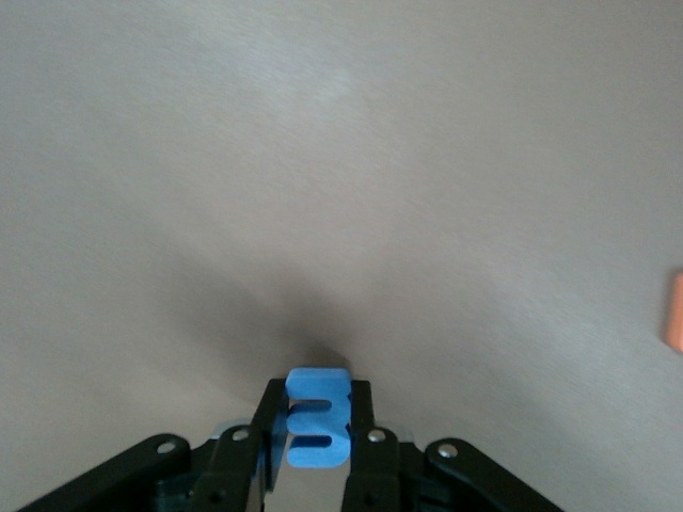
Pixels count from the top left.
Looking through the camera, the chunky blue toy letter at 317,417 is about 5.9 inches away.
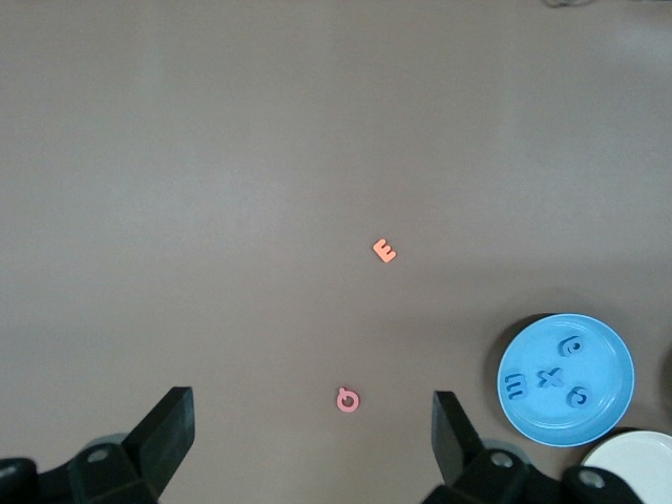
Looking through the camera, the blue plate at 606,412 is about 23.5 inches away.
